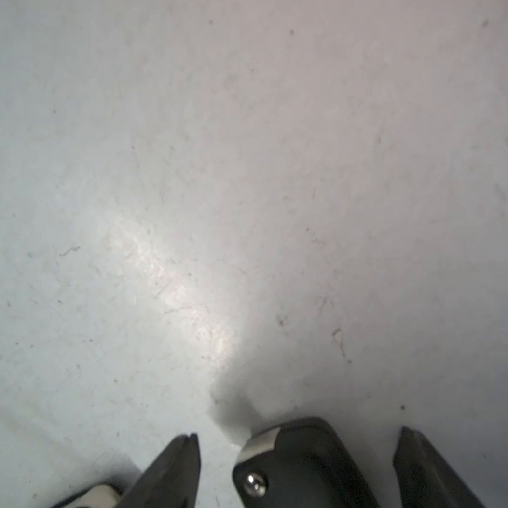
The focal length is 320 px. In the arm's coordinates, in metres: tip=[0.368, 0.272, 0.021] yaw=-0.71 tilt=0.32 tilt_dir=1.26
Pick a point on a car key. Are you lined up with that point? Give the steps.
Car key: at (295, 479)
Spot straight below the gripper: (296, 452)
Error right in the picture ~ 0.001 m
Error up in the picture ~ -0.002 m
Picture right, in the arm's axes = (cos(yaw), sin(yaw)) = (cos(-0.71), sin(-0.71)) = (0.758, -0.652)
Picture up, in the arm's axes = (-sin(yaw), cos(yaw)) = (0.652, 0.758)
Move = error right * picture right + error up * picture up = 0.001 * (0.758, -0.652) + (-0.002) * (0.652, 0.758) = (-0.001, -0.002) m
Target = tip + move = (0.368, 0.272) + (-0.001, -0.002) = (0.367, 0.270) m
Length of the move = sqrt((-0.001)**2 + (-0.002)**2) = 0.002 m
Lined up (within 0.02 m)? 0.002 < 0.02, so yes
